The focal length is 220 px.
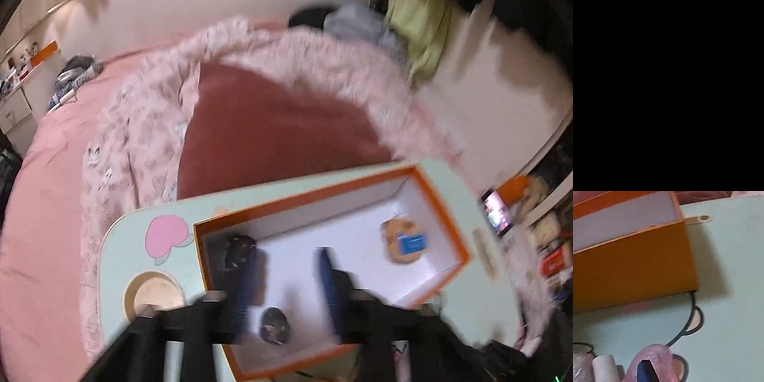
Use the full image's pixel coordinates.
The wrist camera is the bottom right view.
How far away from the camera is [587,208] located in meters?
0.24

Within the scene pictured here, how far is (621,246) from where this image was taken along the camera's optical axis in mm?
149

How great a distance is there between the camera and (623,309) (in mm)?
192

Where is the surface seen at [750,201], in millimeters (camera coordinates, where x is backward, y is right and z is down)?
(-286, 128, -124)

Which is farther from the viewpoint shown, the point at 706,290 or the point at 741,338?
the point at 706,290

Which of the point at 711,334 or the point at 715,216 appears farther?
the point at 715,216

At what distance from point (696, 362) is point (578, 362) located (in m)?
0.08

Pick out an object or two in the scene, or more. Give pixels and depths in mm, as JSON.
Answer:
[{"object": "worktop", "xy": [758, 301], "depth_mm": 168}]

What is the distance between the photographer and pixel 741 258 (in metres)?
0.21

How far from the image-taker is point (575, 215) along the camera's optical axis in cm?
24.5

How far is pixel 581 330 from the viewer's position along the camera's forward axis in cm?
18.3

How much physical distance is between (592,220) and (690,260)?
151 millimetres

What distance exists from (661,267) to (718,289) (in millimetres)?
56

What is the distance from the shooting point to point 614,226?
256mm

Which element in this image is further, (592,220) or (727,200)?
(727,200)

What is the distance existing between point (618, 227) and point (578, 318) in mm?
126

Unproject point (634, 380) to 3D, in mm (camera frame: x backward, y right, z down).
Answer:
(-132, -20, 62)

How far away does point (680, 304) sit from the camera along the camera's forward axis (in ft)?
0.60
